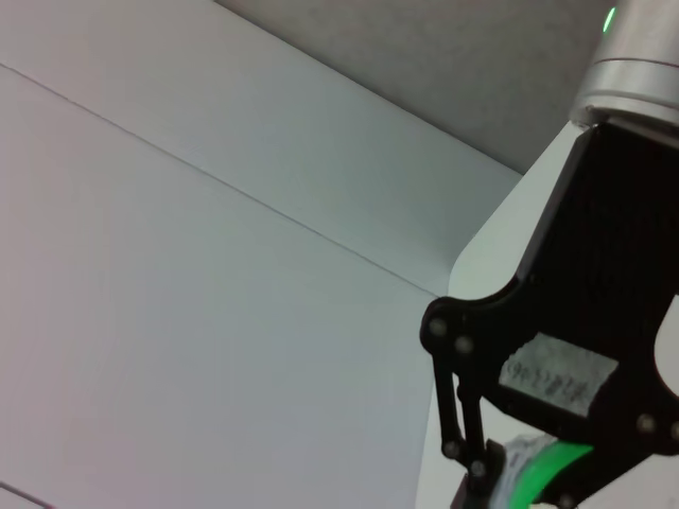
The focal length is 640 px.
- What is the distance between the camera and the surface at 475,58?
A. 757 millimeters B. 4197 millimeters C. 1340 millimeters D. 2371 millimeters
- A. 757 millimeters
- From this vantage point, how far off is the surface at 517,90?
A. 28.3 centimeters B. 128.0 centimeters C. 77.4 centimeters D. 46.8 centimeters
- C. 77.4 centimeters
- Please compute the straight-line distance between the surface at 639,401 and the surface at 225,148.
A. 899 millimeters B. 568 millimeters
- B. 568 millimeters
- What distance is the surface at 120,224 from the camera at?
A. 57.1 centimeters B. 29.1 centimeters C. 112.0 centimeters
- A. 57.1 centimeters
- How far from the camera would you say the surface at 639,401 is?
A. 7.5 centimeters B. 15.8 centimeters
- B. 15.8 centimeters
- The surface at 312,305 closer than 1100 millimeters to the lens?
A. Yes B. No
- A. Yes
